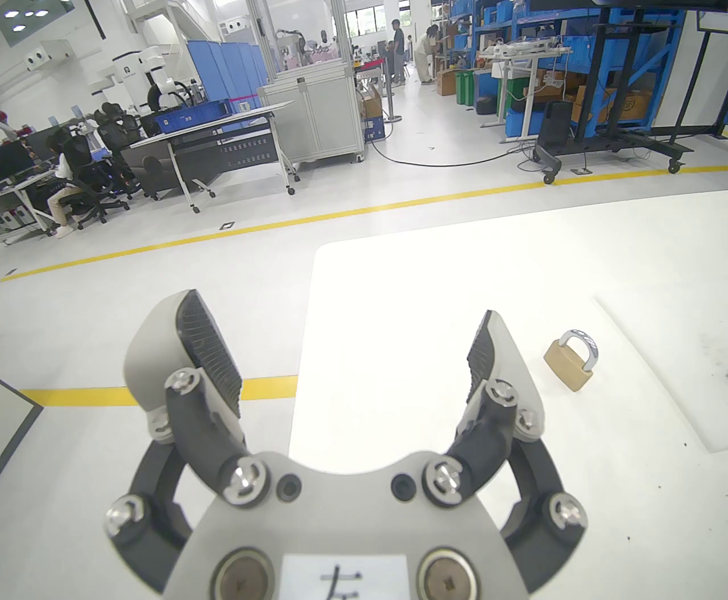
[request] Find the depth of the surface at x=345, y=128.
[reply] 2.70 metres
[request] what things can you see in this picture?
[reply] there's a robot gripper, a brass padlock on a white table, rolling tables, office chairs, blue shelving, a few people and yellow floor lines.
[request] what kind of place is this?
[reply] a bright lab or workshop
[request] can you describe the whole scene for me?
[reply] a grey two-fingered gripper is open over a white tabletop, with a small brass-coloured padlock off to the right. behind it is a bright workspace with yellow lines on a pale floor, wheeled tables, robot arms and blue shelves full of stuff. a few people are sitting or standing in the background.
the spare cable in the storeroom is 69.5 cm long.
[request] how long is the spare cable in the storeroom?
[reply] the spare cable is 69.5 cm long.
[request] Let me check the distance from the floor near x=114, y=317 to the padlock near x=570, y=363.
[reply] 2.24 metres
